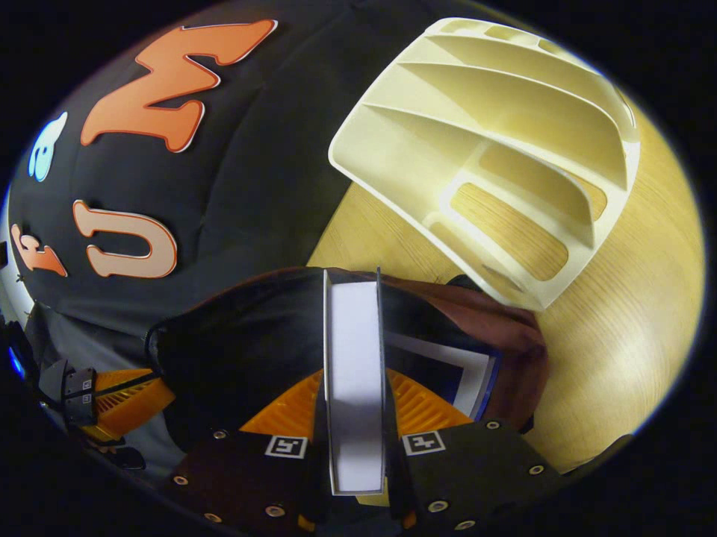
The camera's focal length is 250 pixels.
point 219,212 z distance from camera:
16.5in.
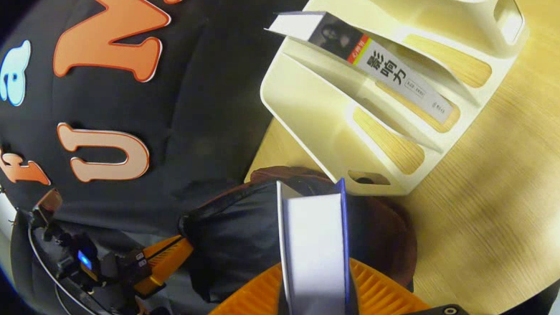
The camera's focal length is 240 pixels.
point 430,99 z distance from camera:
8.5in.
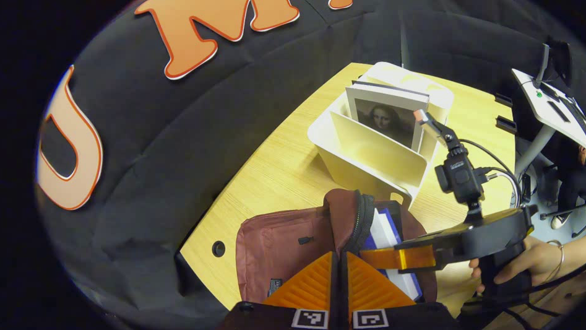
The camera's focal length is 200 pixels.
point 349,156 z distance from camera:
20.5in.
